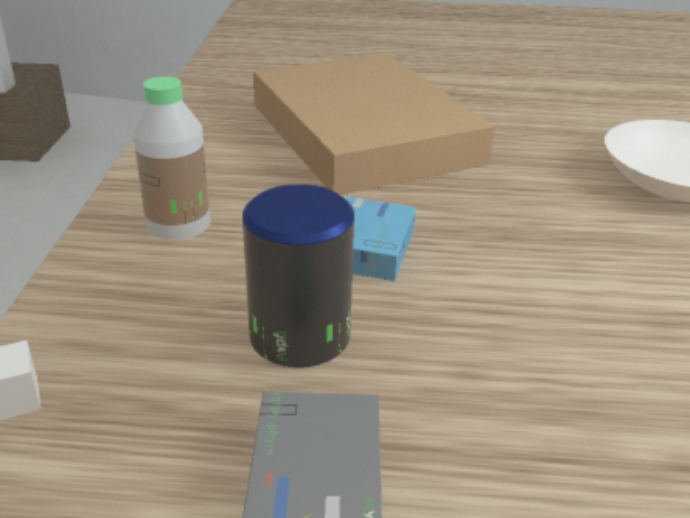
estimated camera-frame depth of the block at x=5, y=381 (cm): 45.3
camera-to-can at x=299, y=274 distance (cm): 46.2
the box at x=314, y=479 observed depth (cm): 39.9
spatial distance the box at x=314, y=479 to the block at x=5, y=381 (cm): 20.6
